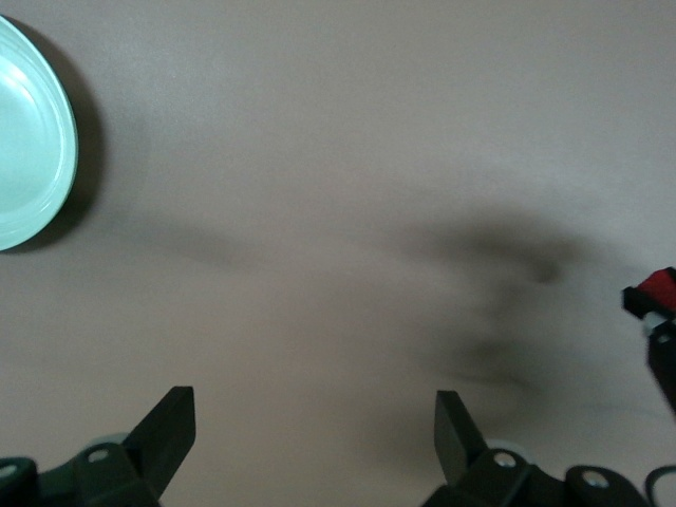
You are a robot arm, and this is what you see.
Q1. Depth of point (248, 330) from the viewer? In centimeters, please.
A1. approximately 38.2 cm

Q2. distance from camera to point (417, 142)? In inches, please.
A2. approximately 13.6 in

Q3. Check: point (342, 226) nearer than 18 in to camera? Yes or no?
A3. yes

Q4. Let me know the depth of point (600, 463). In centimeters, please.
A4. approximately 41.8 cm

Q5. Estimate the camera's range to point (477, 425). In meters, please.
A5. approximately 0.407 m

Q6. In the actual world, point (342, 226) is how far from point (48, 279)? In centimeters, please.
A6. approximately 27.2 cm

